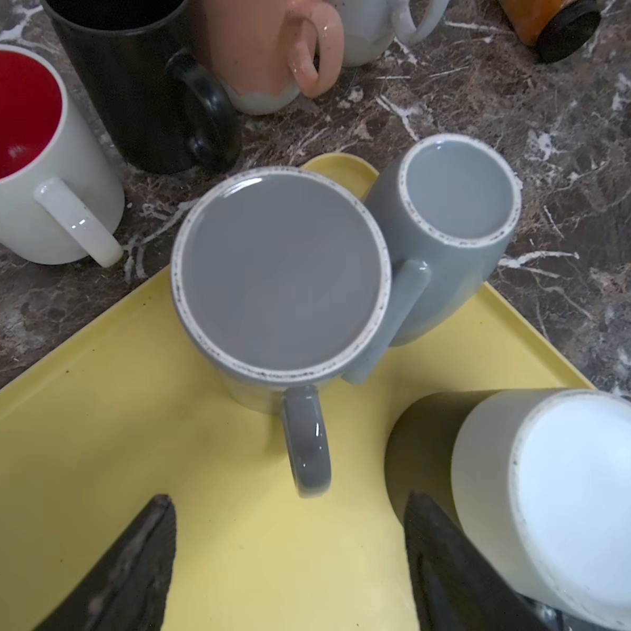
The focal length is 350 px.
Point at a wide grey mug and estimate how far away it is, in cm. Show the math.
Position in the image: (283, 274)
Endpoints: (223, 372), (388, 256)
Size in the image = sqrt((388 - 223)**2 + (372 - 256)**2) = 202 px
True size ~ 6.7 cm
Distance from the camera = focal length * true size / size in the image = 350 * 6.7 / 202 = 11.6 cm
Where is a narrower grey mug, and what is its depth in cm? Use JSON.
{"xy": [457, 191], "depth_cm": 14.8}
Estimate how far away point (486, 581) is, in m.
0.064
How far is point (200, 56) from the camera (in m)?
0.212
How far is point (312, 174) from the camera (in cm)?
13.0
